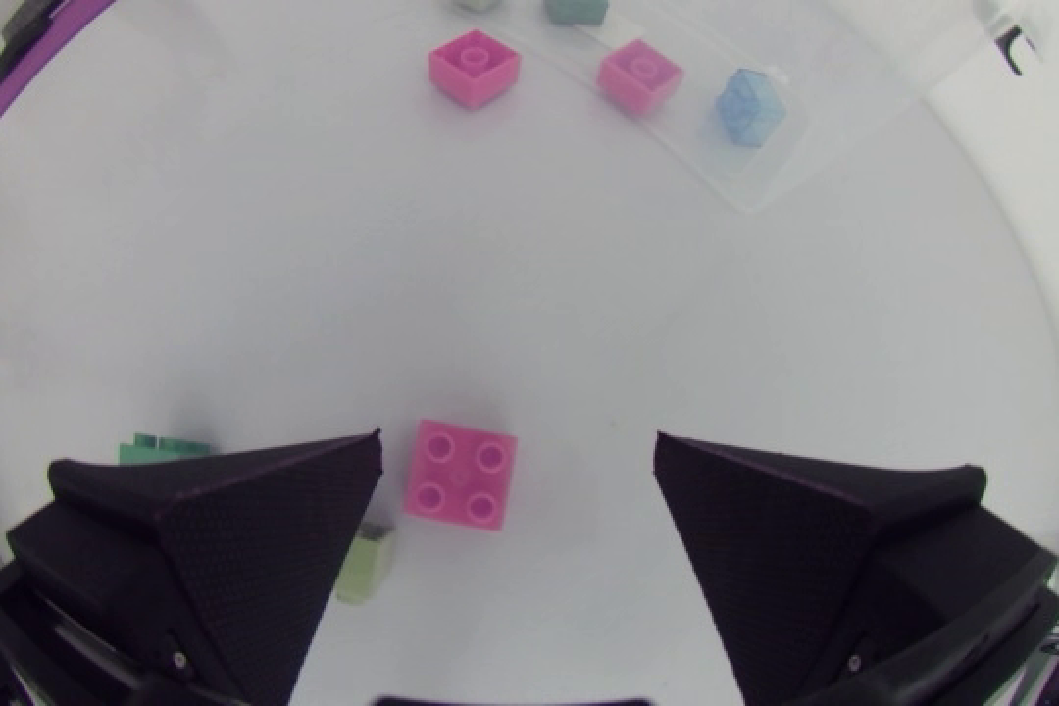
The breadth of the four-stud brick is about 3.1cm.
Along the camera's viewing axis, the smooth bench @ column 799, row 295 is 19.0cm out.
